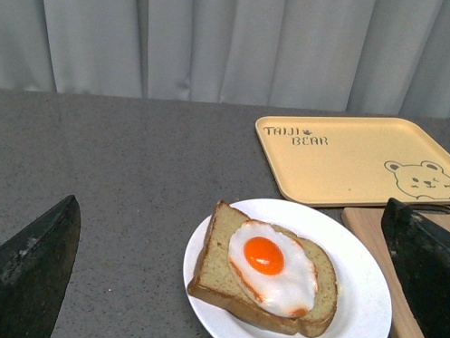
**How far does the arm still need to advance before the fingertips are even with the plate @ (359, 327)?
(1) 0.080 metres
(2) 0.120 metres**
2

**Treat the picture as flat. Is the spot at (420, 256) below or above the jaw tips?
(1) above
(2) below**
2

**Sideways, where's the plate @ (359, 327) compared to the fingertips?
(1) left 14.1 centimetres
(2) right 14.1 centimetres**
2

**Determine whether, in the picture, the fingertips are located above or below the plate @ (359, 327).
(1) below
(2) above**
2

